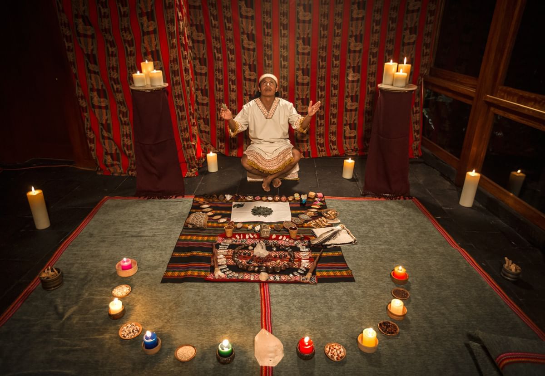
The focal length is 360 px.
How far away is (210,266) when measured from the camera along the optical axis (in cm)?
252

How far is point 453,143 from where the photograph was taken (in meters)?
4.04

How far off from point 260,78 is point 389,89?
4.79 ft

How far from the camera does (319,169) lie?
13.8 feet

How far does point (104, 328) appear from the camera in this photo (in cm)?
203

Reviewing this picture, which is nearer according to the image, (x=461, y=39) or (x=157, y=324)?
(x=157, y=324)

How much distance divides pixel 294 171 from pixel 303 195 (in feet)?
1.80

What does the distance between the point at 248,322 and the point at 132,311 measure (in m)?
0.70

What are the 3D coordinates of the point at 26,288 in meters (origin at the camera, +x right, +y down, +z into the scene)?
(-1.58, 0.64, 2.31)

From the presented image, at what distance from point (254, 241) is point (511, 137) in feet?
7.95

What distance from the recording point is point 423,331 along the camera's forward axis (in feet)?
6.66

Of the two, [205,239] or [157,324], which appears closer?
[157,324]

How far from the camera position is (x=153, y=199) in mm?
3432

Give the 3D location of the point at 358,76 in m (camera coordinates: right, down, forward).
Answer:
(1.01, -1.32, 4.26)

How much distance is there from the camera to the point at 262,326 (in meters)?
2.04

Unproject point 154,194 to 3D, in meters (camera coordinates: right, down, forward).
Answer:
(-1.15, 0.07, 3.49)

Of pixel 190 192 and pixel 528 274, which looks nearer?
pixel 528 274

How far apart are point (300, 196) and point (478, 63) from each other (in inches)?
86.5

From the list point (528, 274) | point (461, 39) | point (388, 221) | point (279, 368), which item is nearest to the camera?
point (279, 368)

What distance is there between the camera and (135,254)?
265 centimetres

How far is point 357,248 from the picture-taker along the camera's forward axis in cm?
274

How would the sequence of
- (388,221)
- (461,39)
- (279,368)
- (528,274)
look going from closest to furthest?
(279,368) < (528,274) < (388,221) < (461,39)

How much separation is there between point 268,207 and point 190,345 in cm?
158
